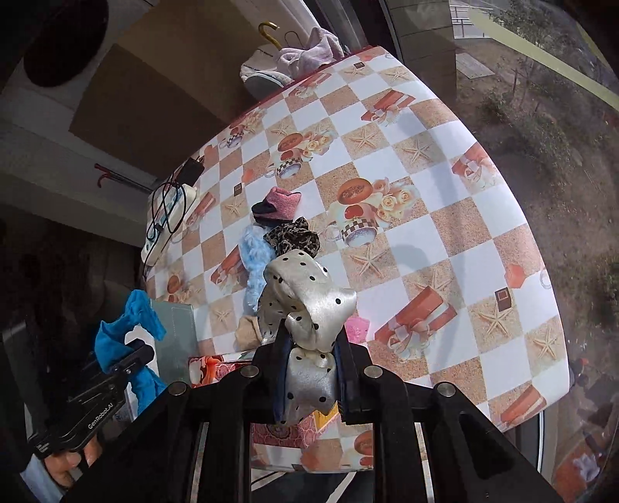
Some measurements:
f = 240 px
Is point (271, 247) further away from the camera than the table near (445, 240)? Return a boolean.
True

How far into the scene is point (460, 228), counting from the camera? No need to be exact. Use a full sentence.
From where the picture was taken, point (460, 228) is about 26 centimetres away.

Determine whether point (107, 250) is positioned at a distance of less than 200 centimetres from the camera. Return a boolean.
True

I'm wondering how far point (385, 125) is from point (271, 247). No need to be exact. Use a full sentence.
Going straight from point (271, 247) to point (385, 125) covers 27 centimetres.

